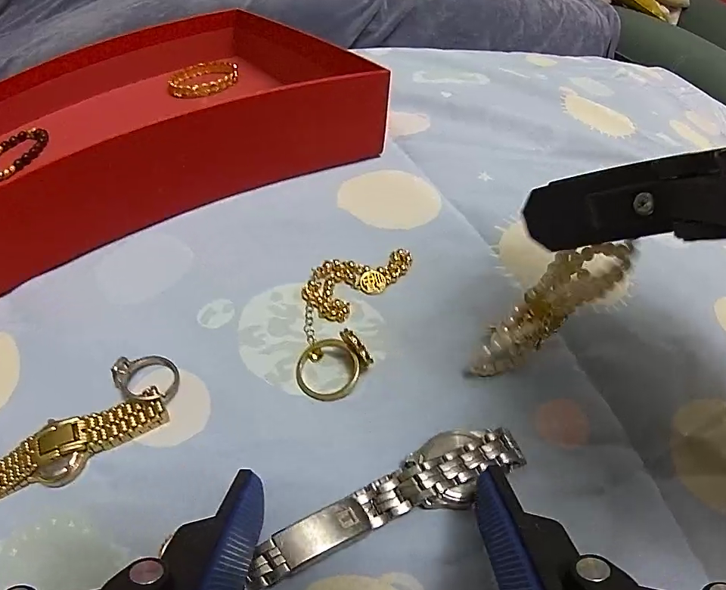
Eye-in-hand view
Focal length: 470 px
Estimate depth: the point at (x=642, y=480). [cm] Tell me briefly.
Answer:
About 12.3 centimeters.
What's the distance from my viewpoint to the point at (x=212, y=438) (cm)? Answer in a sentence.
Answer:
It's 12.9 centimeters away.
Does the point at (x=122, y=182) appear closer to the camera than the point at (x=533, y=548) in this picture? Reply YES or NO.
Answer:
NO.
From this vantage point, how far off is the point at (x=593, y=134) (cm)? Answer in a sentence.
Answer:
The camera is 30.4 centimeters from the point at (x=593, y=134).
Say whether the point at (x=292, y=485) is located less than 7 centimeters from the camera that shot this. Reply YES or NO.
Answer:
NO.
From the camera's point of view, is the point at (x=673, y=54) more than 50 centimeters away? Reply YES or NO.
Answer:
YES.
